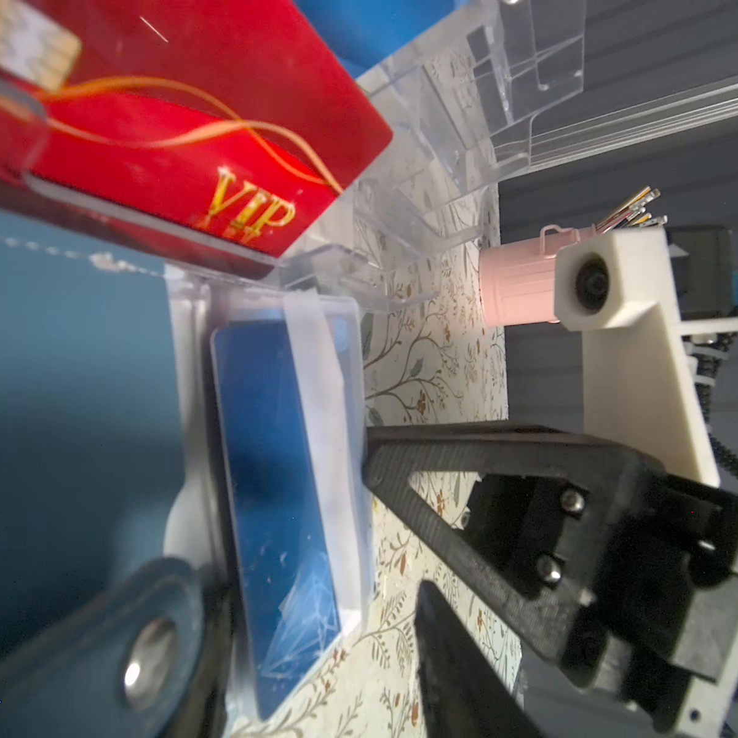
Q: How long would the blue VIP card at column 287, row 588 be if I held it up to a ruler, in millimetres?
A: 86 mm.
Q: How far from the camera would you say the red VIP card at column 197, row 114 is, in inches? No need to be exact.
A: 3 in.
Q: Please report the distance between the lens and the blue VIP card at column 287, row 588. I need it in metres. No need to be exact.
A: 0.10 m.
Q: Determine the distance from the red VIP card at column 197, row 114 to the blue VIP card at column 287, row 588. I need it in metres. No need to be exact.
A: 0.10 m.
